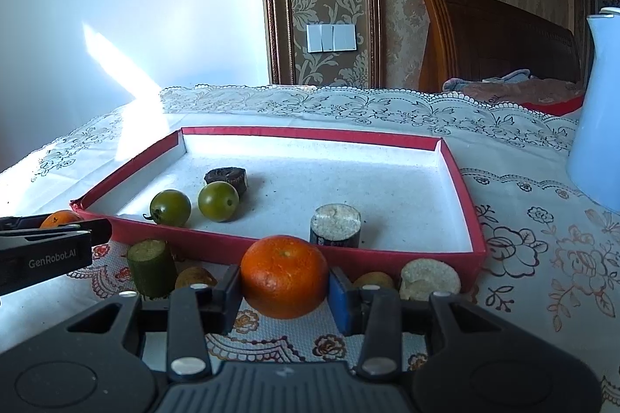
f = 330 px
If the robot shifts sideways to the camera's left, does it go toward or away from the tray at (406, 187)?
away from
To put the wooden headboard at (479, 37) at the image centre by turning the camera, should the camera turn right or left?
right
